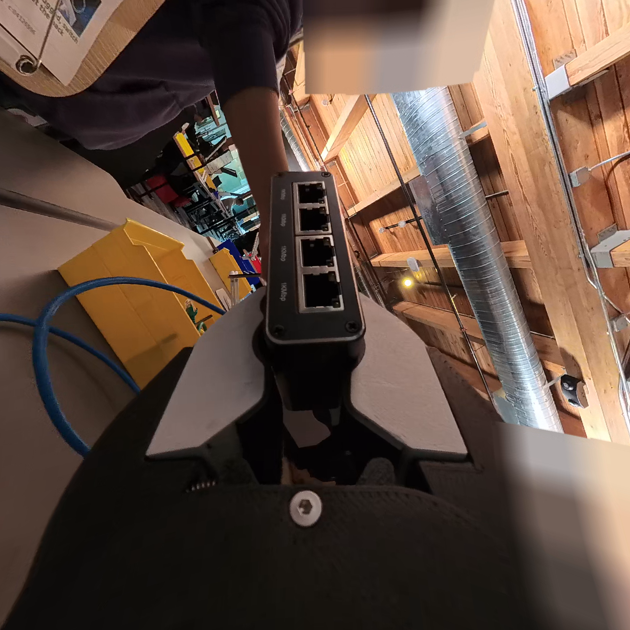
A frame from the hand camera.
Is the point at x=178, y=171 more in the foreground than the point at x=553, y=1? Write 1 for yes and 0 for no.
0
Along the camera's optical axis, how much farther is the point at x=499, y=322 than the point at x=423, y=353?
roughly 2.63 meters
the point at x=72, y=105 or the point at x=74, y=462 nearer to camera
the point at x=74, y=462
